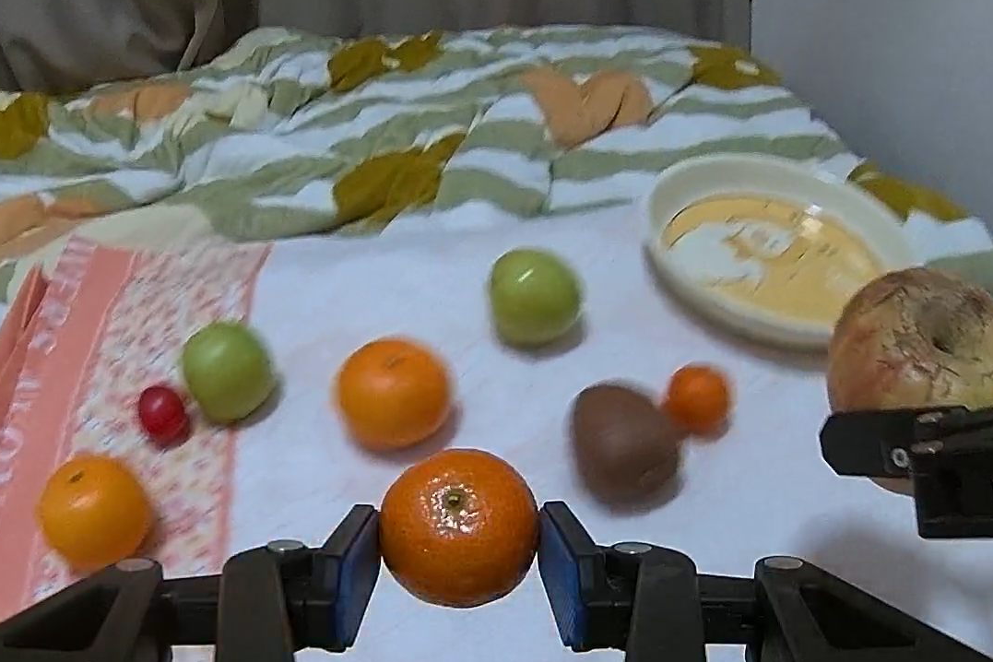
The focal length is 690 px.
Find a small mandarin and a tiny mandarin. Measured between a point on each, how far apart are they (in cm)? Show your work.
Small mandarin: at (459, 527), depth ≈ 14.0 cm
Tiny mandarin: at (696, 397), depth ≈ 33.2 cm
Gap in the image plane ≈ 12.0 cm
Depth gap = 33.2 − 14.0 = 19.2 cm
Straight-line distance = √(gap in the image plane² + depth gap²) = √(12.0² + 19.2²) = 22.6 cm
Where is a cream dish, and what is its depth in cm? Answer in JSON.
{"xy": [781, 263], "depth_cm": 43.6}
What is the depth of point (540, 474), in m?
0.34
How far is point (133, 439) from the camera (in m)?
0.37
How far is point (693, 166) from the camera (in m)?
0.47
